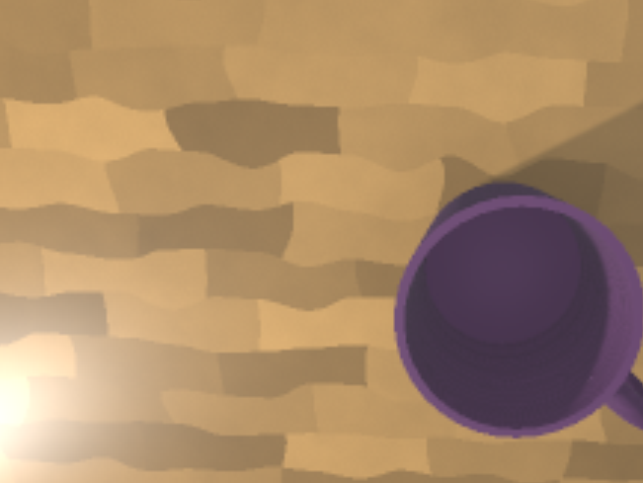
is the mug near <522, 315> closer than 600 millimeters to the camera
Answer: yes
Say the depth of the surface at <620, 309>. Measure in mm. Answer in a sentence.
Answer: From where the picture was taken, the surface at <620, 309> is about 174 millimeters away.
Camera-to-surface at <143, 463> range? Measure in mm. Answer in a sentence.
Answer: From the lens, the surface at <143, 463> is about 312 millimeters away.
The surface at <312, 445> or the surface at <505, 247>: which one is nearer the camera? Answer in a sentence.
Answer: Comparing how far the surface at <312, 445> and the surface at <505, 247> are from the camera, the nearer is the surface at <505, 247>.
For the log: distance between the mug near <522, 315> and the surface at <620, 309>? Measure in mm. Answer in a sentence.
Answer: The direct distance between the mug near <522, 315> and the surface at <620, 309> works out to 80 millimeters.
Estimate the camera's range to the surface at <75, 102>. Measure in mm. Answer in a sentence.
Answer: The distance between the camera and the surface at <75, 102> comes out to 292 millimeters.
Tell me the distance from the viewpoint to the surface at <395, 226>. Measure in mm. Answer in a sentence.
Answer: The distance between the camera and the surface at <395, 226> comes out to 266 millimeters.
